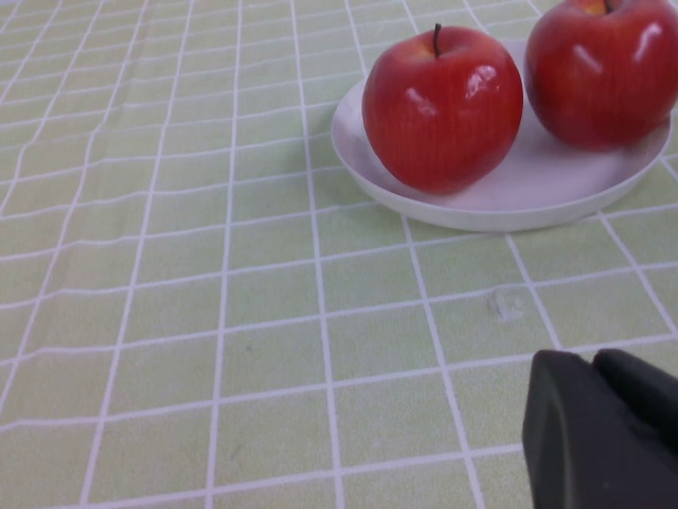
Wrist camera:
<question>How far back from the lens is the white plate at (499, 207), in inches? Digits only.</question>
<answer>13.3</answer>
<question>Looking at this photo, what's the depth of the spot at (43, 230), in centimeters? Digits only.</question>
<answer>37.6</answer>
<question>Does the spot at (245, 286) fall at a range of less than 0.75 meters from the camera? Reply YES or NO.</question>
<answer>YES</answer>
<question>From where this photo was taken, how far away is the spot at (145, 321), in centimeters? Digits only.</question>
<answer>31.2</answer>
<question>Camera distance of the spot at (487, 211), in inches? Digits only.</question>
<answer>12.2</answer>
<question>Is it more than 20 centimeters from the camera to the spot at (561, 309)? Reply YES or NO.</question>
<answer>YES</answer>
